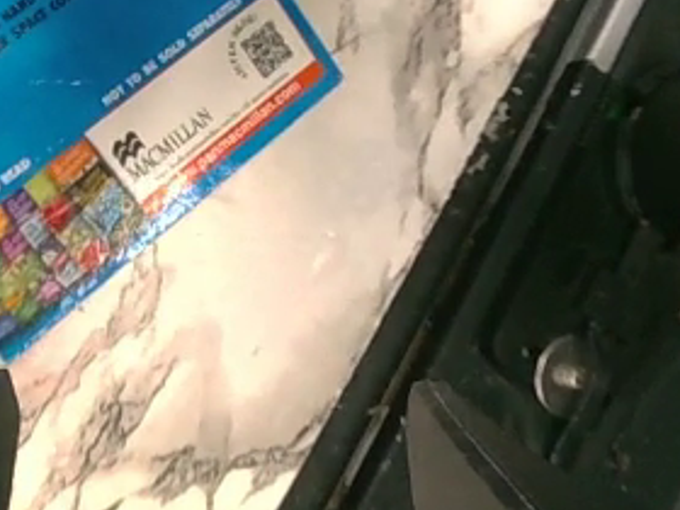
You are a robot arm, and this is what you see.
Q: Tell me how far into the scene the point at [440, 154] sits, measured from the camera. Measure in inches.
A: about 12.6 in
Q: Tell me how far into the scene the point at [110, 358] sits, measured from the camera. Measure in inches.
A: about 10.6 in
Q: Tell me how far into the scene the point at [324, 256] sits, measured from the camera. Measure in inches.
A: about 11.9 in
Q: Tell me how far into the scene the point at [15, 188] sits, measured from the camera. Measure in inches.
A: about 9.2 in
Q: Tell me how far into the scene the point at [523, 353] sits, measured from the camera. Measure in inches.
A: about 13.1 in
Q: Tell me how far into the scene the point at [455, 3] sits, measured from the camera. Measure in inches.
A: about 12.6 in
